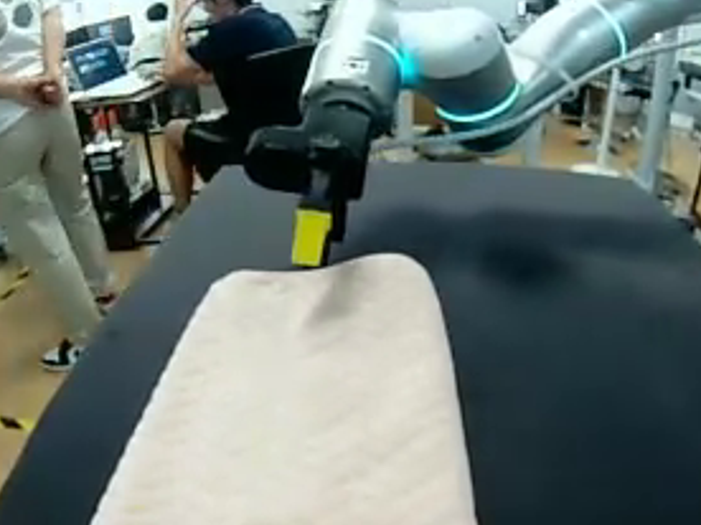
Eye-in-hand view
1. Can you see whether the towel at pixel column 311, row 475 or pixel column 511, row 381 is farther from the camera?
pixel column 511, row 381
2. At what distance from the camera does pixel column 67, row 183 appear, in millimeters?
1517 millimeters
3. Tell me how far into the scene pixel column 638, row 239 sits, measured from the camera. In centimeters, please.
60.4 centimeters
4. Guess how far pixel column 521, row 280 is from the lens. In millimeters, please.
511 millimeters
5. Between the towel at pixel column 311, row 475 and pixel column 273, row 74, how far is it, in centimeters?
151.5 centimeters
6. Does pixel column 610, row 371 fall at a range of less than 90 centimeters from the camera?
yep
